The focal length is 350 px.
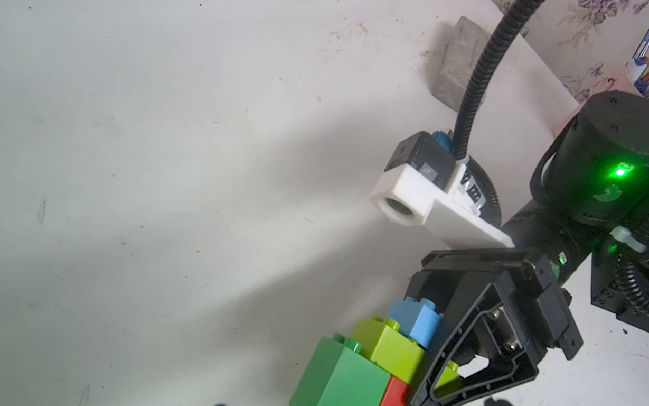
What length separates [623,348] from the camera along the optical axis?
35.5 centimetres

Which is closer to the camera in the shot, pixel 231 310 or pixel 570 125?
pixel 570 125

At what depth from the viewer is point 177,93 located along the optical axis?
13.50 inches

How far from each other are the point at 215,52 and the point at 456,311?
1.083ft

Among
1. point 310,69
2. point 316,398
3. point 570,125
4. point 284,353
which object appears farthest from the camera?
point 310,69

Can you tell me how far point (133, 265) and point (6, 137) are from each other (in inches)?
4.97

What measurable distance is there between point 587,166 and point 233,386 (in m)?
0.254

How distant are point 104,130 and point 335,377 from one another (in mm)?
258

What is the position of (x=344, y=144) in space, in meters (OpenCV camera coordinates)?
(0.023, -0.056, 0.374)

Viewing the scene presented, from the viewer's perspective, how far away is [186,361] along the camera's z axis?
241mm

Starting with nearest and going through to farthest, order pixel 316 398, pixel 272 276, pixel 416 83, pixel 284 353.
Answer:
1. pixel 316 398
2. pixel 284 353
3. pixel 272 276
4. pixel 416 83

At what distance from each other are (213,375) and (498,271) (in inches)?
7.54

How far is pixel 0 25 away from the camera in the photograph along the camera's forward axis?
324 millimetres

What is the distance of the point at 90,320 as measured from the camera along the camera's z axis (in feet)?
0.785

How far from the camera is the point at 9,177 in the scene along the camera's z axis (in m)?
0.268

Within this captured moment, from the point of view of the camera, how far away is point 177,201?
29.3cm

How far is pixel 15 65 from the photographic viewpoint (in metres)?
0.310

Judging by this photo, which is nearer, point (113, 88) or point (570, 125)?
point (570, 125)

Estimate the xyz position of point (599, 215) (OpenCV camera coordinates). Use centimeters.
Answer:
(16.3, 0.7, 19.3)

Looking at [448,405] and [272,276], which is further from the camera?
[272,276]

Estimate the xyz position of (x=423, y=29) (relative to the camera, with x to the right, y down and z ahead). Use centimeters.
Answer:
(15.2, -24.3, 53.3)

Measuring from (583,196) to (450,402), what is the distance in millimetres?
135

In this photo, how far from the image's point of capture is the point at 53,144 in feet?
0.946
